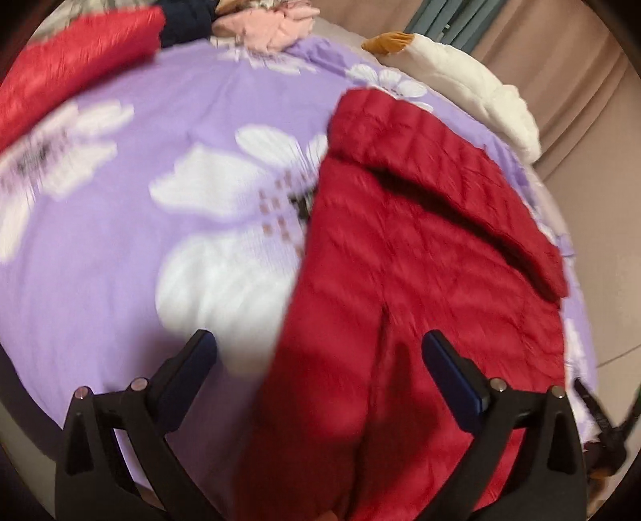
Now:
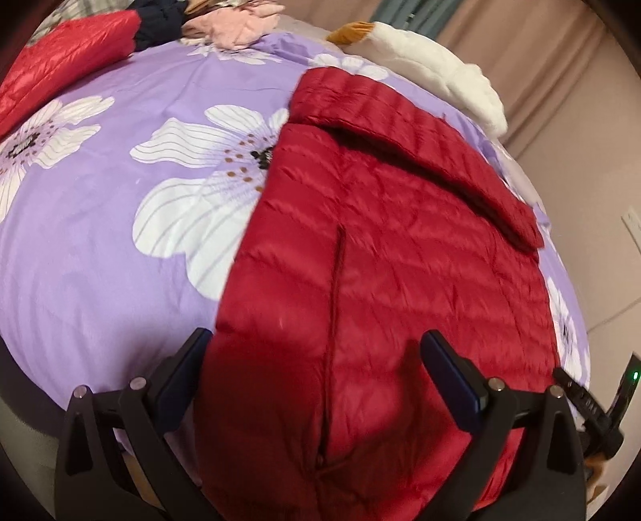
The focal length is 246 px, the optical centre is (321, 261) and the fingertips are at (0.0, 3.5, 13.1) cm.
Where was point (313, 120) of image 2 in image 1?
[357, 160]
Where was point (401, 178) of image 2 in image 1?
[444, 232]
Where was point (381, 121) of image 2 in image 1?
[429, 165]
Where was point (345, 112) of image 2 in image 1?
[392, 152]
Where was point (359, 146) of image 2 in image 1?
[405, 192]
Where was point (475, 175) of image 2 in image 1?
[515, 226]
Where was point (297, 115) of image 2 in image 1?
[340, 150]
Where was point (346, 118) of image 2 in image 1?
[394, 160]
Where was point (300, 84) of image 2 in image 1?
[340, 106]
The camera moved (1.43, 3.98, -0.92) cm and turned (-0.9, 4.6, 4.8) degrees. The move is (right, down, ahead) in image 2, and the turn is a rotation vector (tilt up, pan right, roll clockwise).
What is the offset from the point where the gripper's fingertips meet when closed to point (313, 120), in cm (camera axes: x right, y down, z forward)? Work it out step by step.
In image 1: (357, 160)
Lens distortion: too large to triangulate
Depth by eye: about 20.0 cm
Right of the camera: about -0.8 cm
Down from the camera: about -13.0 cm
Offset = (right, down, depth) - fingertips = (-0.8, -13.0, 20.0) - (0.0, 3.5, 13.1) = (-0.8, -16.5, 6.9) cm
Would closing now pinch that exact spot? no
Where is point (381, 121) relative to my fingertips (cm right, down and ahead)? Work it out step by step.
In image 1: (429, 165)
Lens distortion: too large to triangulate
Depth by eye: about 20.9 cm
Right of the camera: about 5.9 cm
Down from the camera: about -13.8 cm
Offset = (right, down, depth) - fingertips = (5.9, -13.8, 20.9) - (0.0, 3.5, 13.1) = (5.9, -17.3, 7.8) cm
Would closing now pinch that exact spot? no
